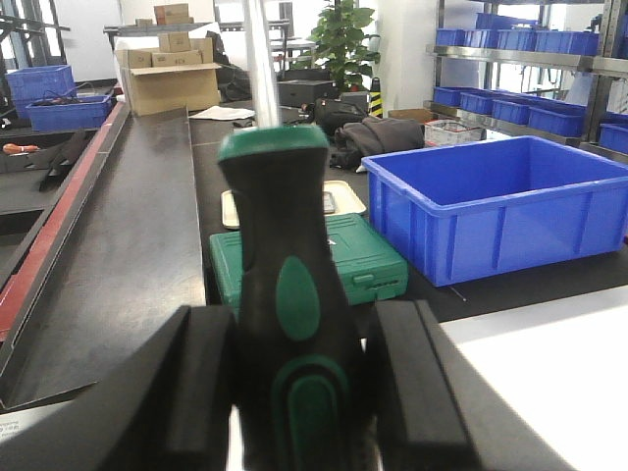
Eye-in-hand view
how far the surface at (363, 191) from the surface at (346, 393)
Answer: about 1.34 m
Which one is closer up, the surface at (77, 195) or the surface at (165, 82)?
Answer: the surface at (77, 195)
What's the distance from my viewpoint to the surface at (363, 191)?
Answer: about 1.42 m
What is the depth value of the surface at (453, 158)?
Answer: about 1.19 m
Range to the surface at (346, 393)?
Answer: about 0.10 m
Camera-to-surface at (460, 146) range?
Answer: about 1.18 m
